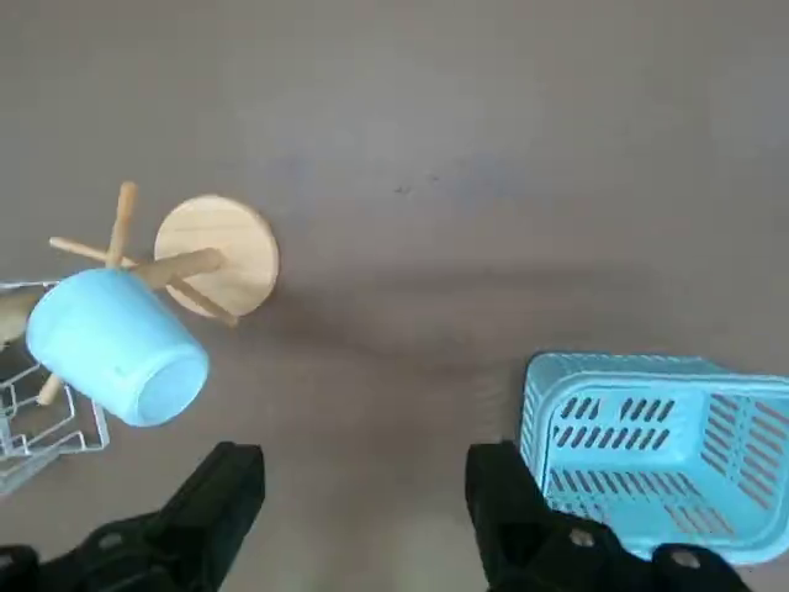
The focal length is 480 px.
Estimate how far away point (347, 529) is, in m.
0.665
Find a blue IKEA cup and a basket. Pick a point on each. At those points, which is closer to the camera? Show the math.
Blue IKEA cup: pixel (100, 329), depth: about 26.6 cm
Basket: pixel (661, 449), depth: about 63.2 cm
Compare the depths: 26.6 < 63.2
Closer to the camera: blue IKEA cup
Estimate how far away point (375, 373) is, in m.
0.615
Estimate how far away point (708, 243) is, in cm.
57.5
